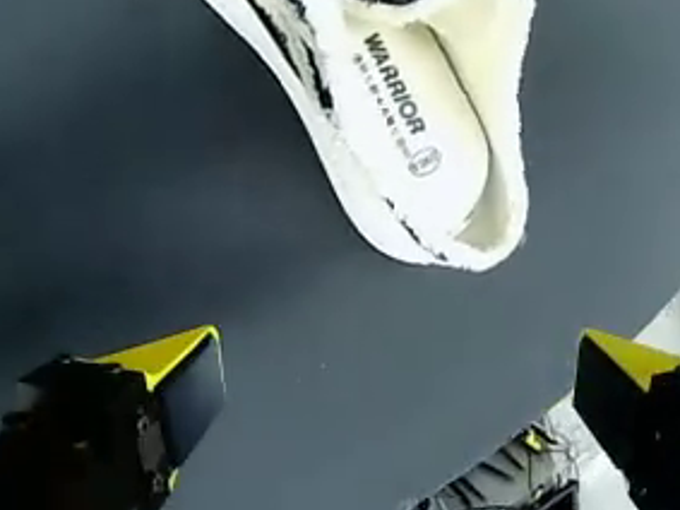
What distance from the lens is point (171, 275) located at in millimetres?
228

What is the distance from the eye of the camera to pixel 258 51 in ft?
0.722

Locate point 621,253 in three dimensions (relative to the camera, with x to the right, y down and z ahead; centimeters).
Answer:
(19.9, 0.5, 32.5)

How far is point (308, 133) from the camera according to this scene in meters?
0.238

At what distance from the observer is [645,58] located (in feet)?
1.018

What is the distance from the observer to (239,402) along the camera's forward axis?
0.817 feet

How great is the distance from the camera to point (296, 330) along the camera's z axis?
253mm

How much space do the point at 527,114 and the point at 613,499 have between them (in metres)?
2.010

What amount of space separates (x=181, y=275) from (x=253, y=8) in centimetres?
12.3

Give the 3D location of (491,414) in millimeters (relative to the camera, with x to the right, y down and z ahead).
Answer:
(93, 105, 305)

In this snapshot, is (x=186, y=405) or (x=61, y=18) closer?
(x=186, y=405)

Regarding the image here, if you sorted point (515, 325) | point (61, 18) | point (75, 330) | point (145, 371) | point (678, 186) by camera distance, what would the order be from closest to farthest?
point (145, 371)
point (61, 18)
point (75, 330)
point (515, 325)
point (678, 186)

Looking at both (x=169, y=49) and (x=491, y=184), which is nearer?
(x=169, y=49)

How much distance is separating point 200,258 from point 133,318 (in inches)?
1.74

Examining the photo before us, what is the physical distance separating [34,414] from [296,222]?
18.0 cm

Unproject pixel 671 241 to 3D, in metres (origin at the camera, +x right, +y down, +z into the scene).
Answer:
(0.263, -0.001, 0.347)

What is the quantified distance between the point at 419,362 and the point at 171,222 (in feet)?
0.496

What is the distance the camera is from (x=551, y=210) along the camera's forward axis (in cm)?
29.6

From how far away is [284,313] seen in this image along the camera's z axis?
0.819 feet

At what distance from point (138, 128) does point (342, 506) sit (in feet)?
0.768

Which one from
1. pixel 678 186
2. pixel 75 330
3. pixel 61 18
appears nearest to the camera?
pixel 61 18

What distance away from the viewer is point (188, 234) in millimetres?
228

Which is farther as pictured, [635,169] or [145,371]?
[635,169]
